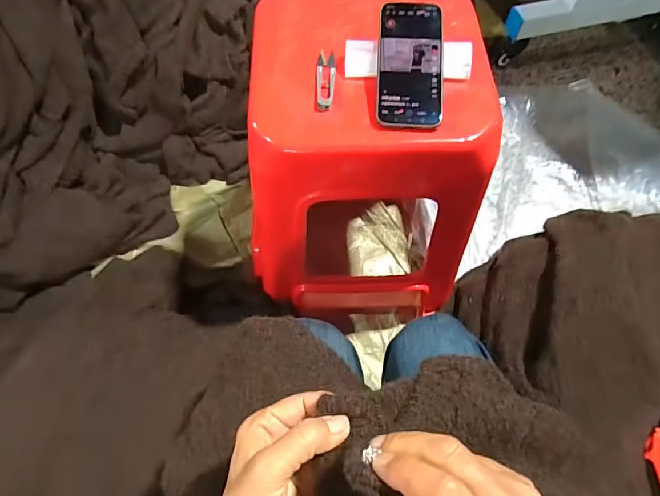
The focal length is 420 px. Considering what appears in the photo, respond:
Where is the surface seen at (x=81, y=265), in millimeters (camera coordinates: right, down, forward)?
(-546, 38, 928)

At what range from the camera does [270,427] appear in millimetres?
281

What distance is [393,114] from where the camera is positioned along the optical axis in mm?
483

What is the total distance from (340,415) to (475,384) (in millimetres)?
142

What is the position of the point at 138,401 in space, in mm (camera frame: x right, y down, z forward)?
(-291, 233, 641)

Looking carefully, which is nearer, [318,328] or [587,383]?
[318,328]

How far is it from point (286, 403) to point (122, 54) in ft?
2.98

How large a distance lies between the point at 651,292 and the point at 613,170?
49.4cm

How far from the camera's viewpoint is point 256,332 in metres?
0.46

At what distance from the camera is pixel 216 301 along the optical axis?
0.83 metres

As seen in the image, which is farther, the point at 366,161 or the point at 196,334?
the point at 196,334

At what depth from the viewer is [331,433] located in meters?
0.26

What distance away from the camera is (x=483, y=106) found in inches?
20.29

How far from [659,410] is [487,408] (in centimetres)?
50.2

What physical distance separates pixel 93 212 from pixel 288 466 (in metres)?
0.87

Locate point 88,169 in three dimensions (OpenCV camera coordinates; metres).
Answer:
(-0.561, -0.183, 0.982)

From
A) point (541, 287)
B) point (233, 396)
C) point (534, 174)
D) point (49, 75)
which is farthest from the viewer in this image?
point (534, 174)

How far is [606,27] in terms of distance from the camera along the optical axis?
134.5 centimetres

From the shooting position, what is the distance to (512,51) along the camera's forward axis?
1.21 m

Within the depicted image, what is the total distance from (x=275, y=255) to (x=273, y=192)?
16.0 centimetres

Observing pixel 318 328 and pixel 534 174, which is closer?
pixel 318 328

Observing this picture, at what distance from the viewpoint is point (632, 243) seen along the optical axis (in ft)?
2.30

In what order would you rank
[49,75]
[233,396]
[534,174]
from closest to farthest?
[233,396] → [49,75] → [534,174]
